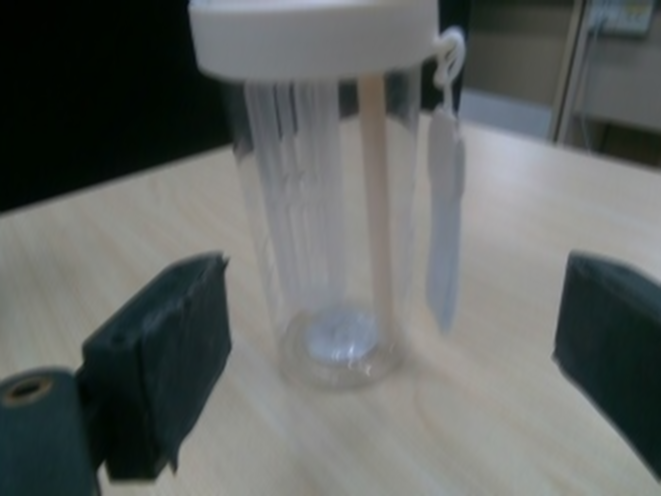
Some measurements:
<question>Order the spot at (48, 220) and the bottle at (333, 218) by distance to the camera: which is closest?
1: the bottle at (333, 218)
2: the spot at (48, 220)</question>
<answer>1: the bottle at (333, 218)</answer>
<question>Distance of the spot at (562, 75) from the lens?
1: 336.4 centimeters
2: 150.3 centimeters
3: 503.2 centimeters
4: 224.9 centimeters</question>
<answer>2: 150.3 centimeters</answer>
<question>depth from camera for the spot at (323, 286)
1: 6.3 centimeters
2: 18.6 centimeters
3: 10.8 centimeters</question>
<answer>2: 18.6 centimeters</answer>
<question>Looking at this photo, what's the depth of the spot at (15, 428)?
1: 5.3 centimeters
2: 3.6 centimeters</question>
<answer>1: 5.3 centimeters</answer>
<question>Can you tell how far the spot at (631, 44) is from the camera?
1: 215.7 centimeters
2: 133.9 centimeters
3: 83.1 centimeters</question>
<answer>2: 133.9 centimeters</answer>
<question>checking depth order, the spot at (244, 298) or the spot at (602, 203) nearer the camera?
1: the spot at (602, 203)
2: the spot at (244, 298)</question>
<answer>2: the spot at (244, 298)</answer>
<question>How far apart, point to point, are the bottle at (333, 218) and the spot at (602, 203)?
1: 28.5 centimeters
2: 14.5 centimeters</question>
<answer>1: 28.5 centimeters</answer>
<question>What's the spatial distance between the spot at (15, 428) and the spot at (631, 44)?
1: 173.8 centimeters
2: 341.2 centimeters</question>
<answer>1: 173.8 centimeters</answer>
